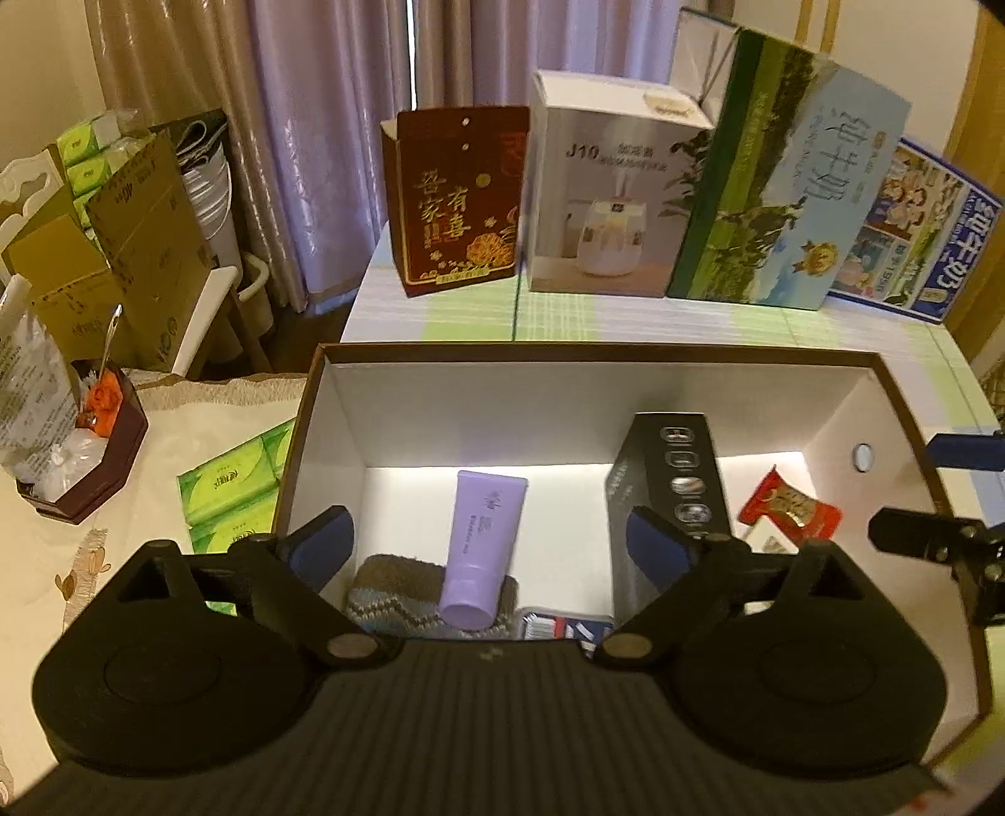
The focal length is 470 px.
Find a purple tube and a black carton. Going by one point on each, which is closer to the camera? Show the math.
Purple tube: at (490, 503), depth ≈ 27.4 cm
Black carton: at (664, 474), depth ≈ 22.0 cm
Compare the depths: 22.0 < 27.4
Answer: black carton
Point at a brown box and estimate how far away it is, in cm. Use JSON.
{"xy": [451, 162], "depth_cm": 32.9}
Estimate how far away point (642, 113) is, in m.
0.290
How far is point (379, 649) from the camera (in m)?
0.059
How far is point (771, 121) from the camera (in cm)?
27.2
